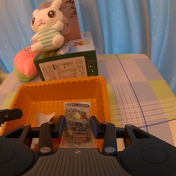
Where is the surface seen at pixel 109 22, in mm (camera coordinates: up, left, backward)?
(372, -128, -533)

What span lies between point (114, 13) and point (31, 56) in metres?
0.49

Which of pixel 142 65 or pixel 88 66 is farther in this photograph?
pixel 142 65

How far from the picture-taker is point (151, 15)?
0.41 metres

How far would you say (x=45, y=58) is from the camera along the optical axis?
322 millimetres

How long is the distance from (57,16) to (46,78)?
22.1 cm

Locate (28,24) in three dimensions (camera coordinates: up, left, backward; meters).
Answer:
(0.447, 0.396, -0.586)

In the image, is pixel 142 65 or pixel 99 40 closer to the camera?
pixel 142 65

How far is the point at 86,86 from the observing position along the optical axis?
307mm

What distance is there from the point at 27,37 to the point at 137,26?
0.74m

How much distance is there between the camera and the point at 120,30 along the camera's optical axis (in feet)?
1.87

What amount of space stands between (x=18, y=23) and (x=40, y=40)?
0.56 meters

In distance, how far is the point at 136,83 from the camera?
373 millimetres

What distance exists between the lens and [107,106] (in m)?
0.23

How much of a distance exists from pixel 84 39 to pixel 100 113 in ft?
0.94

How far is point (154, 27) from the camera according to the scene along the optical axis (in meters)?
0.45

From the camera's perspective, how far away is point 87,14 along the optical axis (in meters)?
0.45

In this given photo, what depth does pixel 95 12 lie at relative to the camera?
17.13 inches

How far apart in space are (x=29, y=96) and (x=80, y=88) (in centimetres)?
18.0

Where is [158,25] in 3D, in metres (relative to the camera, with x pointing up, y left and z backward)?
(0.339, -0.395, -0.435)

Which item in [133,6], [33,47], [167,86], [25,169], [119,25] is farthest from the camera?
[119,25]

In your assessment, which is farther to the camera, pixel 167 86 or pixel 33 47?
pixel 167 86

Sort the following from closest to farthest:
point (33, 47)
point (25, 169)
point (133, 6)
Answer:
point (25, 169)
point (33, 47)
point (133, 6)
